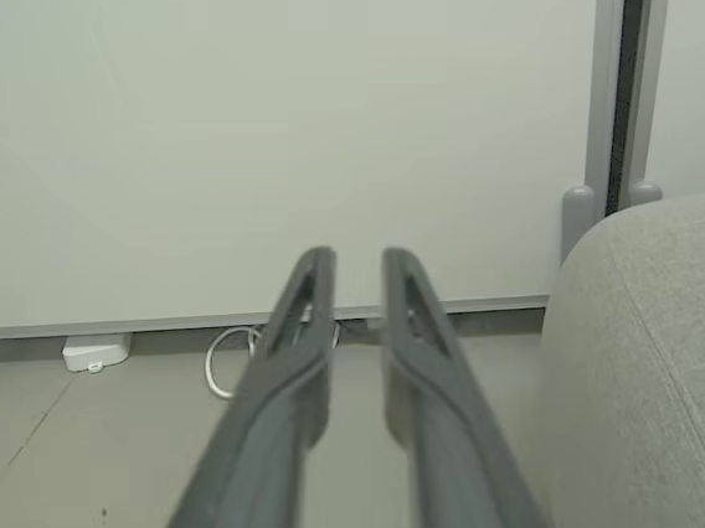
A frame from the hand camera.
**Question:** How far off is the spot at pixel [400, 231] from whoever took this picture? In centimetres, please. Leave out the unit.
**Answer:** 80.4

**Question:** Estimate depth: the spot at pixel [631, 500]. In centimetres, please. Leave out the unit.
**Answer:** 31.9

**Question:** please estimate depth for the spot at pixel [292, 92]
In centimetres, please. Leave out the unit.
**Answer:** 71.8

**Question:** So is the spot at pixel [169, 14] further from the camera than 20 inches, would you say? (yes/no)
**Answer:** yes

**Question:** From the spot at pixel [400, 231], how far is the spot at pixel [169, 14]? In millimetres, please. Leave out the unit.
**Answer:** 385

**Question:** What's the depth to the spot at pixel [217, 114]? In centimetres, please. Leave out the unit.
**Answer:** 73.9

